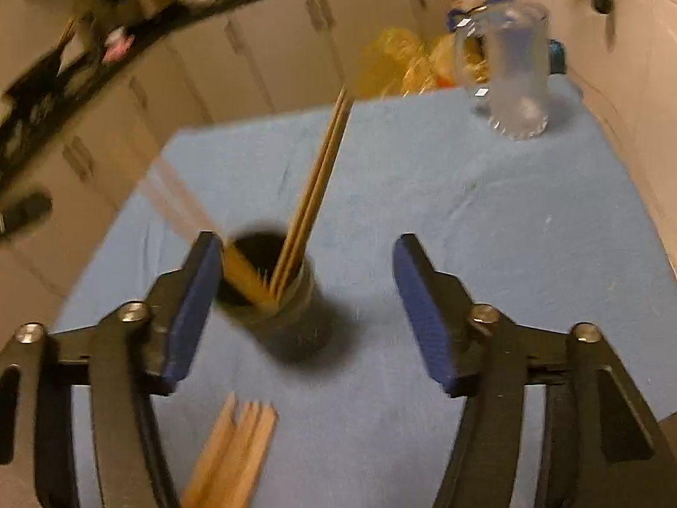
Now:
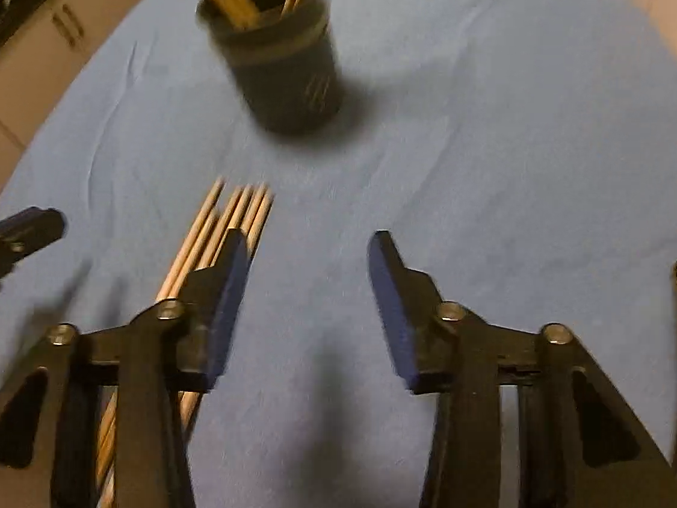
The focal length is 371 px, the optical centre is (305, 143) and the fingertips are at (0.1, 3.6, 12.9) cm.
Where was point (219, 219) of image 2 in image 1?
[236, 426]
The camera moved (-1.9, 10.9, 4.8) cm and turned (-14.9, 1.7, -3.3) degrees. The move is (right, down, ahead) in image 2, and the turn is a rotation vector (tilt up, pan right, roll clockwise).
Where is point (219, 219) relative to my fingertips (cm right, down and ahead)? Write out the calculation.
Same point in image 1: (236, 426)
Lens distortion: too large to triangulate
Depth ~ 23.5 cm
Right of the camera ~ -5.7 cm
Down from the camera ~ 5.0 cm
Offset = (right, down, depth) - fingertips = (-5.7, 5.0, 23.5) - (0.1, 3.6, 12.9) = (-5.8, 1.4, 10.6) cm
Between the fingers? no
